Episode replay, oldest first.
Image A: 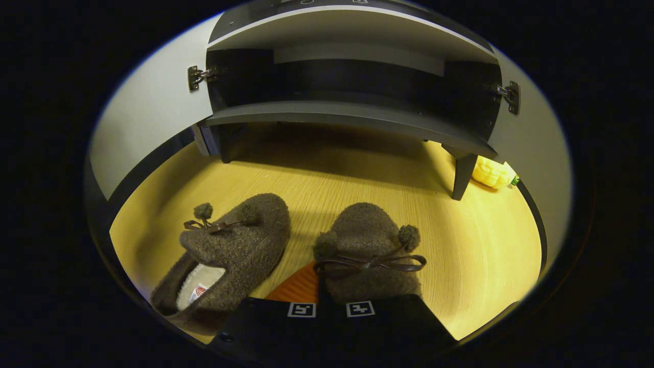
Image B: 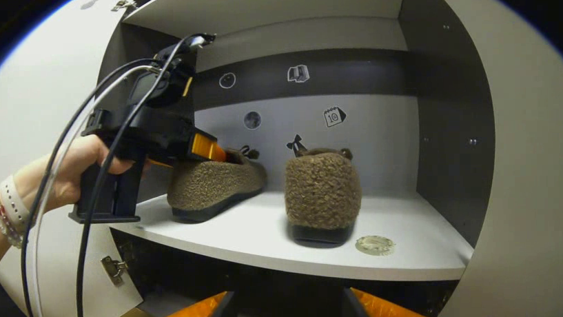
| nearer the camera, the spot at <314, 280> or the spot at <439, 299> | The spot at <439, 299> |
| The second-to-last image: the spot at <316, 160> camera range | 31.5 centimeters |
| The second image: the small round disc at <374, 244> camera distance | 16.8 centimeters |
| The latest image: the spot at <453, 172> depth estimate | 20.2 centimeters |
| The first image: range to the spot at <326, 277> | 10.2 centimeters |
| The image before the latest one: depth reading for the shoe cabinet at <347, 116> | 17.4 centimeters |
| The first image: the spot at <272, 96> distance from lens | 29.2 centimeters |
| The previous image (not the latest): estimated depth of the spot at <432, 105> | 30.6 centimeters |
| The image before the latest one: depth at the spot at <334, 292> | 8.6 centimeters |
